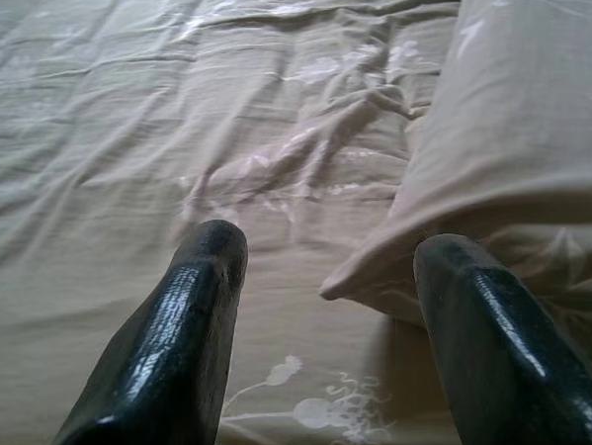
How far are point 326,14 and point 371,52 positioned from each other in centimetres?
11.5

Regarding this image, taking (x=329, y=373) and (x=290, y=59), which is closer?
(x=329, y=373)

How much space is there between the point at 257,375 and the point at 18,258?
0.27 metres

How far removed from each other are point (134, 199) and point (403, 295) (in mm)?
295

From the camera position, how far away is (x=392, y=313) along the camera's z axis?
1.037 feet

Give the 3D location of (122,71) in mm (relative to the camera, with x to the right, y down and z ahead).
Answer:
(-246, -213, 564)

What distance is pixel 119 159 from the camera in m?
0.46

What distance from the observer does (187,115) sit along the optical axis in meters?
0.50

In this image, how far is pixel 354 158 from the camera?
1.452ft

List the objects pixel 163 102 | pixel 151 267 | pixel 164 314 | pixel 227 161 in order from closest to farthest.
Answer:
1. pixel 164 314
2. pixel 151 267
3. pixel 227 161
4. pixel 163 102

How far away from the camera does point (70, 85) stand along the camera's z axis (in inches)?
21.88

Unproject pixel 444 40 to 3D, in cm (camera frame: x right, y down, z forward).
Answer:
(21.1, -26.0, 56.3)

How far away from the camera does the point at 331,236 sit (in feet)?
1.27

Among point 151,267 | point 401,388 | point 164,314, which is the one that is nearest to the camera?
point 164,314

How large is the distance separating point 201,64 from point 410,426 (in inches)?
20.15

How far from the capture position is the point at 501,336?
0.06 metres

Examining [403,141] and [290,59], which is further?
[290,59]

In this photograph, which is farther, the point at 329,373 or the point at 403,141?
the point at 403,141

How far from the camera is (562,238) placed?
0.24 meters

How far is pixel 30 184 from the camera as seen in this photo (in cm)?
45.1

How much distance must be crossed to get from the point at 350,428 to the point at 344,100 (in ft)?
1.20

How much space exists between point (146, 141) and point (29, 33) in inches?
14.25

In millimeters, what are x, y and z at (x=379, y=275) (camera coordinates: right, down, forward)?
(60, 38, 286)
